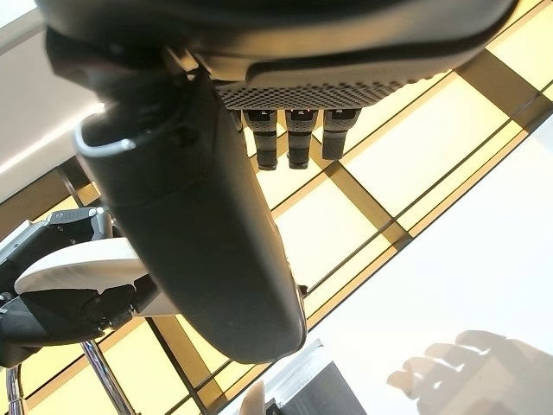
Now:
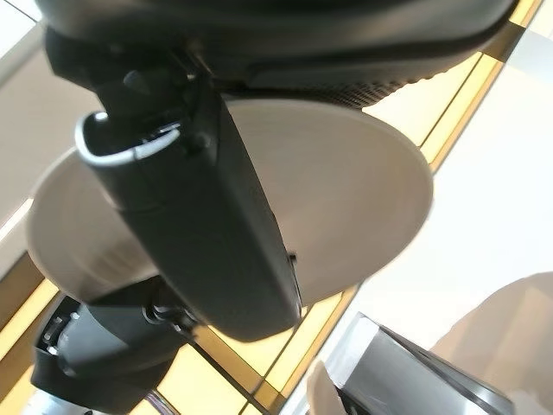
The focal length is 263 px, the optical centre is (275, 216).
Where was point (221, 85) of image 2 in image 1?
on the gripper
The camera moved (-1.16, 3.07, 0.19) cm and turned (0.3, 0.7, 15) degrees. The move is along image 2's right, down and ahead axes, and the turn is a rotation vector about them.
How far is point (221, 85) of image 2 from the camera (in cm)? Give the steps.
Match in image 1: it moves with the camera, so can't triangulate
Depth by eye ≈ 6.4 cm
